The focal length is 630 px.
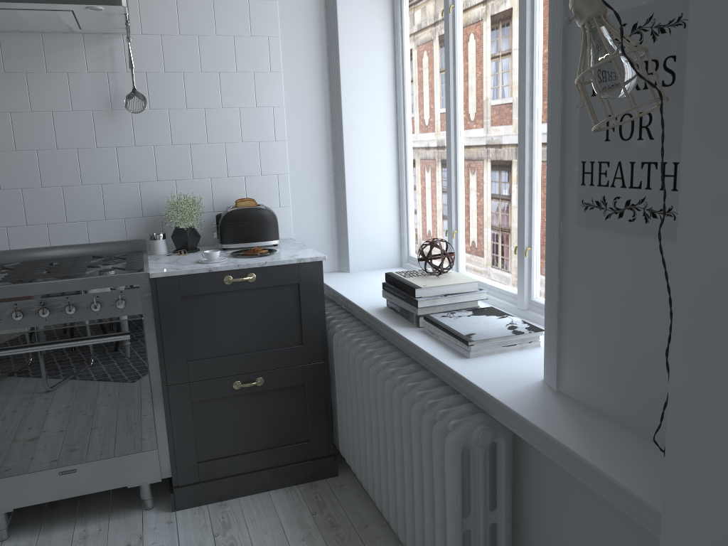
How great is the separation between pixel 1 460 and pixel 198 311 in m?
0.93

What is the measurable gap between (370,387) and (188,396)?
81cm

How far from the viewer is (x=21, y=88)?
2770mm

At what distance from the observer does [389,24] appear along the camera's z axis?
318 centimetres

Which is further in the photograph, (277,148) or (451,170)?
(277,148)

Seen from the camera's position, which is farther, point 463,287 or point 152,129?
point 152,129

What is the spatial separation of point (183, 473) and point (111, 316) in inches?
29.1

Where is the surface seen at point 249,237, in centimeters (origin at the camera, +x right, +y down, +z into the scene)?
(-54, -17, 298)

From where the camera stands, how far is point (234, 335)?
265 cm

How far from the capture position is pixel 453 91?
2710 millimetres

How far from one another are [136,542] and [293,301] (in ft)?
3.71

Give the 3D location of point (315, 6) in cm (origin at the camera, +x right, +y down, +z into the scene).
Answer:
(-24, -132, 313)

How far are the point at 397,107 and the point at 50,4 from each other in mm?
1642

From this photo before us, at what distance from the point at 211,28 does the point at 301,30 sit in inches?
17.2

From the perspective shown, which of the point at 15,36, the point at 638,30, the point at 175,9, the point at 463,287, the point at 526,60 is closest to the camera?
the point at 638,30

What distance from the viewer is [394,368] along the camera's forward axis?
2.20 meters

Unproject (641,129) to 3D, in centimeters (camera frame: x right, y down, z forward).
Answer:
(57, -29, 129)

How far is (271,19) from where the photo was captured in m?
3.07

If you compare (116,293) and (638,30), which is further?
(116,293)

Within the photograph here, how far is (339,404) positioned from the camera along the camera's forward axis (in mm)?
2824

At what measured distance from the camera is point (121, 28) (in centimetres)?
276

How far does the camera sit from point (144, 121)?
2.96 m

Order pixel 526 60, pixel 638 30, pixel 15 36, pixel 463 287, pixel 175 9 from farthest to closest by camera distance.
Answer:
pixel 175 9
pixel 15 36
pixel 463 287
pixel 526 60
pixel 638 30
